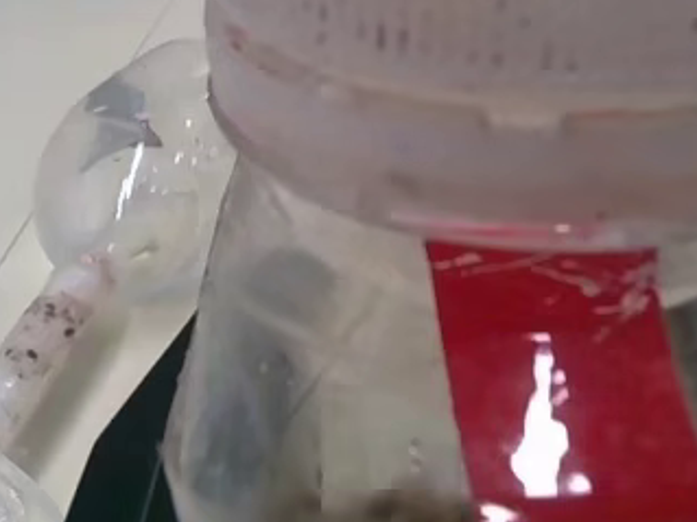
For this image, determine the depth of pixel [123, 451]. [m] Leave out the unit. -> 0.072
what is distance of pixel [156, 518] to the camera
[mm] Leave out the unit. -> 65
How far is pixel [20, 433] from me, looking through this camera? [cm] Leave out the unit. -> 26.4
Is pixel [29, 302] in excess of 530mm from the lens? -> no
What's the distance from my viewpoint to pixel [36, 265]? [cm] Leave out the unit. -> 32.7
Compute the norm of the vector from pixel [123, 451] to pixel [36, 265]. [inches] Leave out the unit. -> 10.8
